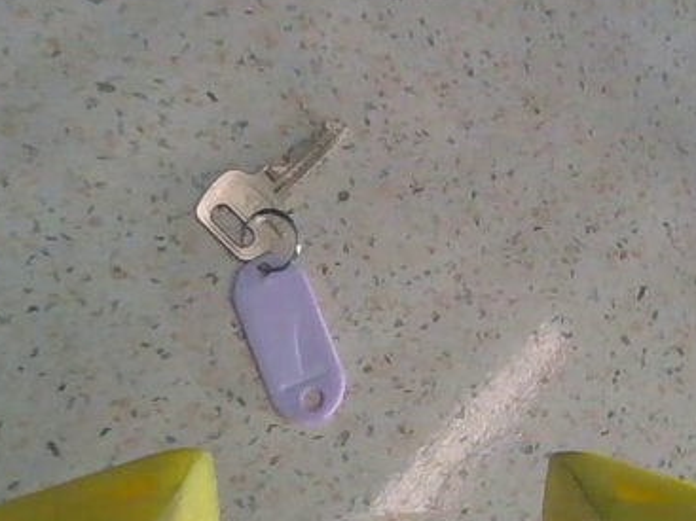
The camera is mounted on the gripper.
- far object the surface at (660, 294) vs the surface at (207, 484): the surface at (660, 294)
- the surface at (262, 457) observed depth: 0.207 m
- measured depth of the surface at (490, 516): 0.226 m
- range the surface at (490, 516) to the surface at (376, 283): 0.078 m
